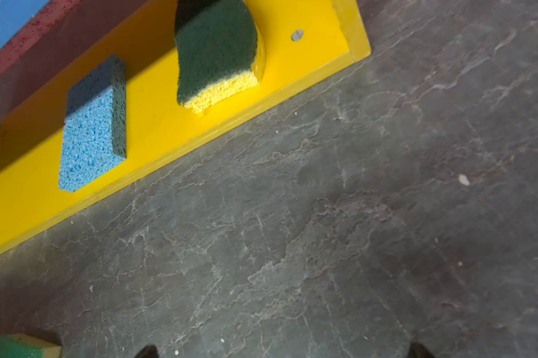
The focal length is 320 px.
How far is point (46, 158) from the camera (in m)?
0.358
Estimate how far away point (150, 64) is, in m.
0.313
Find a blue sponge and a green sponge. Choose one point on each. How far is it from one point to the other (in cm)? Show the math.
Blue sponge: at (93, 149), depth ≈ 28.9 cm
Green sponge: at (218, 36), depth ≈ 23.2 cm
Offset in the image plane ≈ 14.4 cm
Depth offset = 28.9 − 23.2 = 5.7 cm
Distance = √(offset in the image plane² + depth offset²) = √(14.4² + 5.7²) = 15.5 cm
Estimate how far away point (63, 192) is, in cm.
32.2
